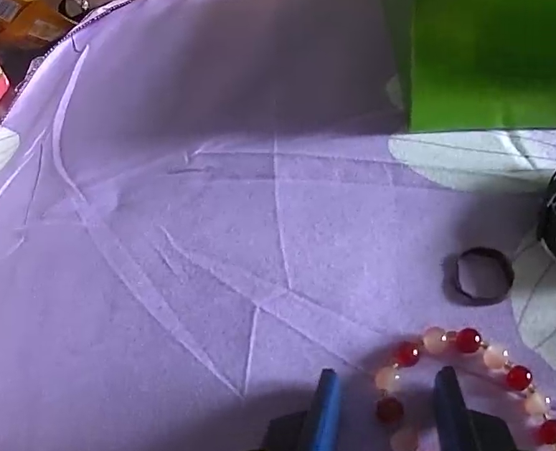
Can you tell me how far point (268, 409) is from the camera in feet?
0.417

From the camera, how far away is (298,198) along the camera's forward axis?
0.174 meters

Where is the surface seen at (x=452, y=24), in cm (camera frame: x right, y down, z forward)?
(5.8, -7.4, 13.8)

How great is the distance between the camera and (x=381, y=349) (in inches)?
5.14

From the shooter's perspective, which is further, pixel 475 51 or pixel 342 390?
pixel 475 51

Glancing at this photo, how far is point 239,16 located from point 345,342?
9.88 inches

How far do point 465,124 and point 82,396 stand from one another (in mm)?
190

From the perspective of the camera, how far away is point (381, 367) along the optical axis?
12.7cm

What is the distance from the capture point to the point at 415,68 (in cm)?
15.7

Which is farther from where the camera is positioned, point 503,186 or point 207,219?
point 207,219

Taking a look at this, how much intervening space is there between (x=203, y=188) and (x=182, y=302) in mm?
54

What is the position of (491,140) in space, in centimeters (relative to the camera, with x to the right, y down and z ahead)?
(9.1, -3.9, 17.3)

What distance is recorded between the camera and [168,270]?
0.167 metres

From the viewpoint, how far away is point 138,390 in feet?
0.461

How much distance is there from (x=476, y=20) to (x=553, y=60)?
39 mm

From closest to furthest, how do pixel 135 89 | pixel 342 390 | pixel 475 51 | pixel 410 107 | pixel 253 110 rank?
pixel 342 390, pixel 475 51, pixel 410 107, pixel 253 110, pixel 135 89

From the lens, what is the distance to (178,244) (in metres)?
0.174
